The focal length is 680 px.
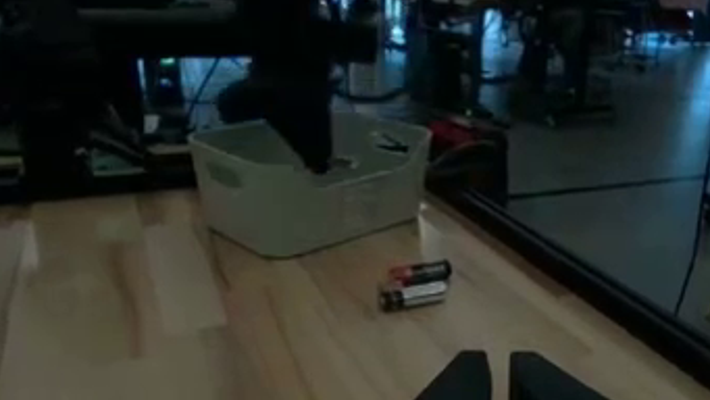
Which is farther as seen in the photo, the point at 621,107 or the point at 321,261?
the point at 621,107

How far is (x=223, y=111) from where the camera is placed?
520mm

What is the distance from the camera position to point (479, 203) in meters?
0.653

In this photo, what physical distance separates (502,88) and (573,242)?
2.338 metres

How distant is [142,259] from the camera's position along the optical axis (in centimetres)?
56.4

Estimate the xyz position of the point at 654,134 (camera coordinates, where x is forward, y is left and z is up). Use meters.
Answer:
(4.453, -2.046, 0.451)

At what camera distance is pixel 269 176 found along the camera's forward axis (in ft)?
1.737

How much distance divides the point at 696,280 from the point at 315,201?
2.332 m

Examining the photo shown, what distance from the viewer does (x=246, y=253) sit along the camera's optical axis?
572 mm

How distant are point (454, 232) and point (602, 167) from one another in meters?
3.443

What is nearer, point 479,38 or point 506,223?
point 506,223

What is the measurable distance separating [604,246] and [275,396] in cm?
262.1

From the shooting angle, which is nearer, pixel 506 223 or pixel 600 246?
pixel 506 223

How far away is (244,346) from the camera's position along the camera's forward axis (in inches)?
16.95

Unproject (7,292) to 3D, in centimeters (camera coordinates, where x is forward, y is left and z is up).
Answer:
(50.9, 24.8, -6.8)

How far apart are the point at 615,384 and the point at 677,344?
6.0cm

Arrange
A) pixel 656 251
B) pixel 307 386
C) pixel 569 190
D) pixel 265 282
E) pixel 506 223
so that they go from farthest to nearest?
pixel 569 190 → pixel 656 251 → pixel 506 223 → pixel 265 282 → pixel 307 386

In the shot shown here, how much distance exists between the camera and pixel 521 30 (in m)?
4.788

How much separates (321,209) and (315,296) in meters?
0.087

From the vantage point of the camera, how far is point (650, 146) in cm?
414.1

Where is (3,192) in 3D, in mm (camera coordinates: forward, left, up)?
(690, 335, 5)

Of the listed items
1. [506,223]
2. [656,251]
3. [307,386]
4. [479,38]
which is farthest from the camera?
[479,38]

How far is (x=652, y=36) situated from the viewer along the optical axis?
4.808 m
